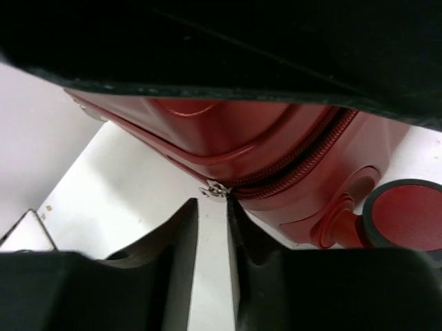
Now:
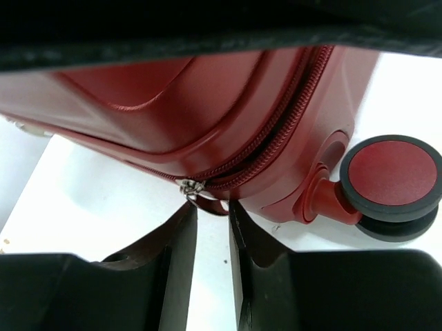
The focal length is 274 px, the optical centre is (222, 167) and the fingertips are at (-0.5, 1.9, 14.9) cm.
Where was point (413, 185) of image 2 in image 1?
[435, 234]
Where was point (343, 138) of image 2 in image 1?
[374, 174]
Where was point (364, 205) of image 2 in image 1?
[381, 242]
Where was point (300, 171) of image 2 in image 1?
[322, 197]
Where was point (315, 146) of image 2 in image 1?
[342, 177]
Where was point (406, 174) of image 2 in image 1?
[430, 222]
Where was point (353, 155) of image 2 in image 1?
[381, 193]
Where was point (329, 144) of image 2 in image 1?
[358, 177]
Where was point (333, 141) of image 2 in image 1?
[362, 175]
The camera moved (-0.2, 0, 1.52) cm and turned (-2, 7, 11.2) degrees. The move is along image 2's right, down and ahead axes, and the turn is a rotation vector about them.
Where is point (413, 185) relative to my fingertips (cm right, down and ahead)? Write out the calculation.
In image 1: (435, 234)
Lens distortion: small
With the camera's turn undone = (435, 234) rotated by (2, -7, -11.2) degrees = (392, 183)
Disparity in x = 392 - 413 = -21 px
Pixels from centre = 392 - 222 = 170 px
Depth = (focal length * move right - pixels from centre * move ahead) / disparity = (274 * (-0.2) - 170 * 1.52) / (-21) = (-54.8 - 258.4) / (-21) = -313.2 / (-21) = 14.9 cm
Right of the camera = (x - centre x) * depth / focal length = (413 - 222) * 14.9 / 274 = 10.4 cm
Down from the camera = (y - centre y) * depth / focal length = (185 - 167) * 14.9 / 274 = 1.0 cm
From the fingertips = (right, down, depth) - fingertips = (10.4, 1.0, 14.9) - (-0.5, 1.9, 14.9) = (10.9, -0.9, 0.0) cm
Between the fingers? no
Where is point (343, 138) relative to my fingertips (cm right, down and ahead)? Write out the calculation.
In image 1: (374, 174)
Lens distortion: small
With the camera's turn undone = (374, 174) rotated by (2, -7, -11.2) degrees = (331, 139)
Disparity in x = 331 - 343 = -12 px
Pixels from centre = 331 - 222 = 109 px
Depth = (focal length * move right - pixels from centre * move ahead) / disparity = (274 * (-0.2) - 109 * 1.52) / (-12) = (-54.8 - 165.68) / (-12) = -220.48 / (-12) = 18.4 cm
Right of the camera = (x - centre x) * depth / focal length = (343 - 222) * 18.4 / 274 = 8.1 cm
Down from the camera = (y - centre y) * depth / focal length = (138 - 167) * 18.4 / 274 = -1.9 cm
From the fingertips = (right, down, depth) - fingertips = (8.1, -1.9, 18.4) - (-0.5, 1.9, 14.9) = (8.6, -3.8, 3.5) cm
Between the fingers? no
